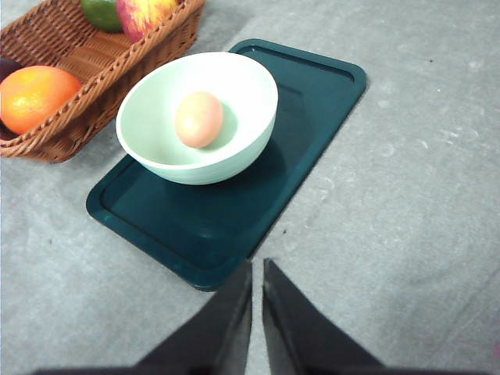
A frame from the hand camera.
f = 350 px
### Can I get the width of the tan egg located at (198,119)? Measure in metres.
0.045 metres.

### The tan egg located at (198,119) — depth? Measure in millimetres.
309 millimetres.

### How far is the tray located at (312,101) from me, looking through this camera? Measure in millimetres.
352 millimetres.

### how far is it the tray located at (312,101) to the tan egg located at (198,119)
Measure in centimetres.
11.8 centimetres.

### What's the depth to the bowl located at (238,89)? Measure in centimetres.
33.0 centimetres.

